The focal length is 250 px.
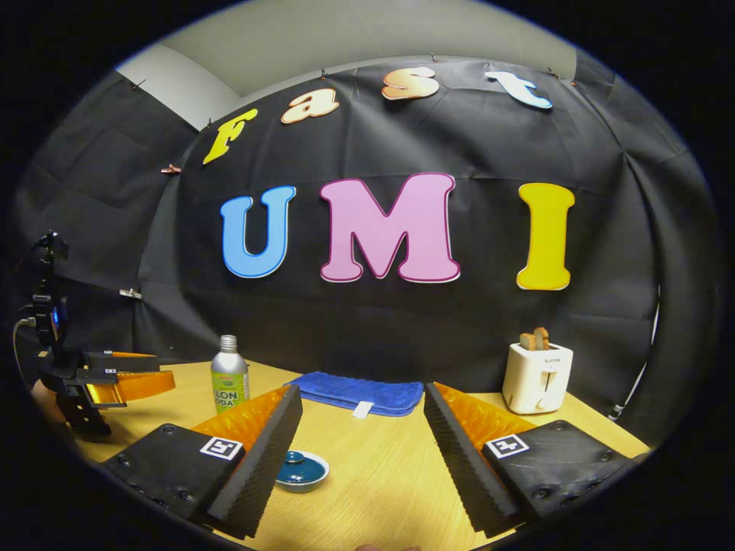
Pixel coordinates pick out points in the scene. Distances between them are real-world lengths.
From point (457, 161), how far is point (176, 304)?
129.8 cm

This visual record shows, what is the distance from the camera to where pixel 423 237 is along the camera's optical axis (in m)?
0.62

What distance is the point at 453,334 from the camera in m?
0.60

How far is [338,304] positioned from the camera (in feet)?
2.31

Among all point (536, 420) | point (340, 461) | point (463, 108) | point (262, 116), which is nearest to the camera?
point (340, 461)

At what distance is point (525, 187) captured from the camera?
1.679ft

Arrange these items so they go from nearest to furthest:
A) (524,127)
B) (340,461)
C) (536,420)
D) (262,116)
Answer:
(340,461)
(536,420)
(524,127)
(262,116)

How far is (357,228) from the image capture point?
0.68 metres

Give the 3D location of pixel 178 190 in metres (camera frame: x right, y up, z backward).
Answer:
(-1.127, 0.594, -1.057)

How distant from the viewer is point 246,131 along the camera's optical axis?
89.5 centimetres

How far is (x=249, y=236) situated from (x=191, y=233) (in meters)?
0.45

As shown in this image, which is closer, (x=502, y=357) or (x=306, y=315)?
(x=502, y=357)

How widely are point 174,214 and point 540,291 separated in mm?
1671

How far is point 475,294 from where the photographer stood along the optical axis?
578mm

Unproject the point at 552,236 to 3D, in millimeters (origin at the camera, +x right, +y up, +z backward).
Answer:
(472, 116, -490)

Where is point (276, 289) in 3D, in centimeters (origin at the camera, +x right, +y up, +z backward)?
(-30.2, -5.2, -77.3)

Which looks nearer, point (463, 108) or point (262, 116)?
point (463, 108)

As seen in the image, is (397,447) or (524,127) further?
(524,127)

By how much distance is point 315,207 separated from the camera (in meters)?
0.73

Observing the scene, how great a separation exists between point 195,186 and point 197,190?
0.174 feet

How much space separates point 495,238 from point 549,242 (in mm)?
152

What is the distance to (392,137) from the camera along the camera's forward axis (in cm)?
66.2

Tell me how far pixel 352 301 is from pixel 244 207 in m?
0.59
